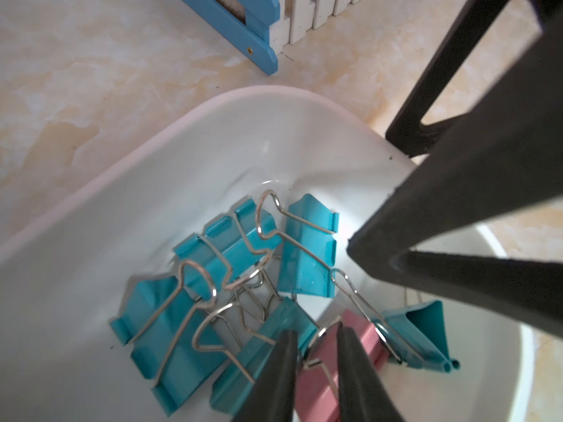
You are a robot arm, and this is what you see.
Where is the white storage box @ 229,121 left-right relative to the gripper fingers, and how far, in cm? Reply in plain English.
It's 4.1 cm left.
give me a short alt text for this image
gripper over binder clips in a white container
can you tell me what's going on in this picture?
a dark gripper is hovering over a white container holding several teal binder clips and a pink one, on a beige marbled surface.
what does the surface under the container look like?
it's a pale beige surface with a marbled, stone-like pattern.
